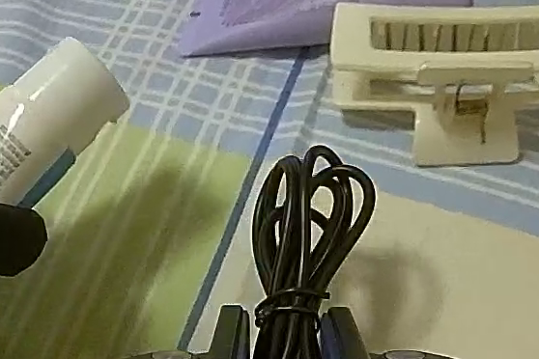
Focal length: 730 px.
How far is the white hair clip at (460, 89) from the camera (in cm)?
24.0
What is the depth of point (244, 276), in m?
0.215
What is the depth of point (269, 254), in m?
0.154
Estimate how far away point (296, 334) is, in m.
0.130
